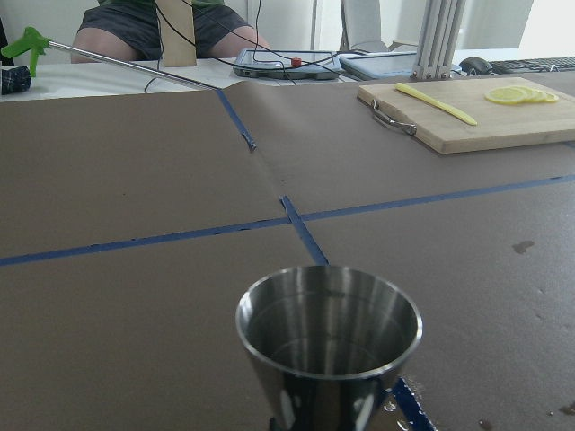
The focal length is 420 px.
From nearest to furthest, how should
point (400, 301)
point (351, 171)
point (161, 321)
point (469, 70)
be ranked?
point (400, 301)
point (161, 321)
point (351, 171)
point (469, 70)

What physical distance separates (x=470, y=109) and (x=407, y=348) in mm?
522

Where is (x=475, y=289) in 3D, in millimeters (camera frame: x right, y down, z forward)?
(135, 52, 300)

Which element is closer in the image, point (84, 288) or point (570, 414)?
point (570, 414)

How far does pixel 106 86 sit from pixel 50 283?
0.87 m

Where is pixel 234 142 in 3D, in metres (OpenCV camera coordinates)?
(-0.065, -0.092, 0.509)

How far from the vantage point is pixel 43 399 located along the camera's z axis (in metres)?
0.22

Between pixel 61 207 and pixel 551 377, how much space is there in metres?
0.39

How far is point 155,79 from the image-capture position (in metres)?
1.09

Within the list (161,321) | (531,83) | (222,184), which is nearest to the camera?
(161,321)

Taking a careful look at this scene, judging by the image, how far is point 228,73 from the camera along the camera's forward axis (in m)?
1.17

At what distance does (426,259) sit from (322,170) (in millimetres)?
167

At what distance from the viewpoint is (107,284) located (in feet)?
0.96

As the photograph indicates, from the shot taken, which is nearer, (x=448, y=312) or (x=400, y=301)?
(x=400, y=301)

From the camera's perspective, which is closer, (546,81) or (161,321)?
(161,321)

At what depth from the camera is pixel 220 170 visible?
1.463 feet

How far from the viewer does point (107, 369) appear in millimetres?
235

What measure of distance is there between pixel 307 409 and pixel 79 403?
13.7cm

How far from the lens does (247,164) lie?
0.46 metres

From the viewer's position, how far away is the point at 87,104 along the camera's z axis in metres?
0.61

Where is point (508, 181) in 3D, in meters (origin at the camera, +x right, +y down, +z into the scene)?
(0.235, -0.038, 0.444)

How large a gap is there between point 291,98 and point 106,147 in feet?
0.98

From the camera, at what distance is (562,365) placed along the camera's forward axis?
0.25 m
